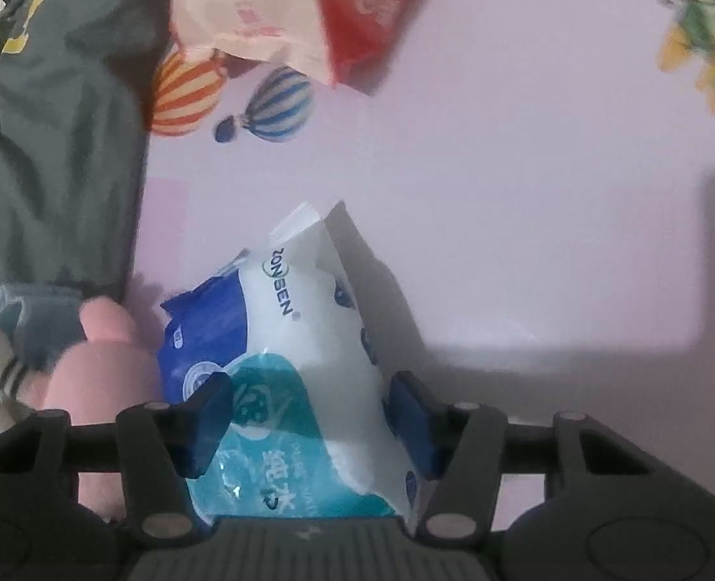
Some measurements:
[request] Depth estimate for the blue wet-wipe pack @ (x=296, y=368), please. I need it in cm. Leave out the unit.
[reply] 13.0
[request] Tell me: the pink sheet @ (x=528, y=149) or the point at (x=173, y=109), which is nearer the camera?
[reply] pink sheet @ (x=528, y=149)
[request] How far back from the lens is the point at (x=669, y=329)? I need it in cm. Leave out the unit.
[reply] 11.3
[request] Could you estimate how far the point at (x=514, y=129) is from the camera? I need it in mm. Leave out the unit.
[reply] 146
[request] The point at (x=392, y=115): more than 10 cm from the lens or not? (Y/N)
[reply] Y
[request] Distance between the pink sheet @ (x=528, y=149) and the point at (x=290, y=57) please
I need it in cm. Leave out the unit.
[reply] 10.8
